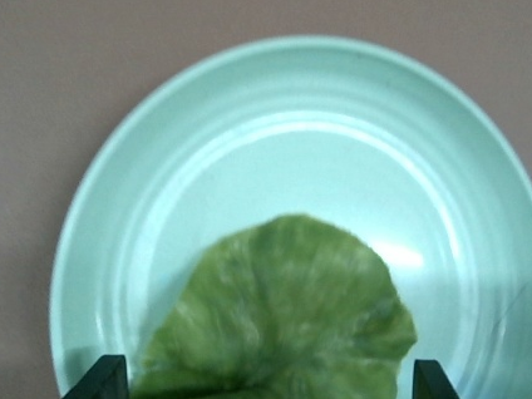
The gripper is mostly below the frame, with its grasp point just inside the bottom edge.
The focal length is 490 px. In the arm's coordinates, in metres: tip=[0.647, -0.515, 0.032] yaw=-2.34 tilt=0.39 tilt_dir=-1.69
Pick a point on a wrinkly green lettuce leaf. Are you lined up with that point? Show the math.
Wrinkly green lettuce leaf: at (274, 363)
Where the gripper would land: (258, 371)
Offset right in the picture ≈ 0.006 m
Offset up in the picture ≈ 0.003 m
Picture right, in the arm's axes = (cos(yaw), sin(yaw)) = (cos(-2.34), sin(-2.34)) = (-0.696, -0.718)
Picture up, in the arm's axes = (-sin(yaw), cos(yaw)) = (0.718, -0.696)
Move = offset right × picture right + offset up × picture up = 0.006 × (-0.696, -0.718) + 0.003 × (0.718, -0.696) = (-0.002, -0.006) m
New position = tip + move = (0.647, -0.515) + (-0.002, -0.006) = (0.645, -0.521) m
Distance to move = √((-0.002)² + (-0.006)²) = 0.006 m
Lined up (within 0.02 m)? 0.006 < 0.02, so yes
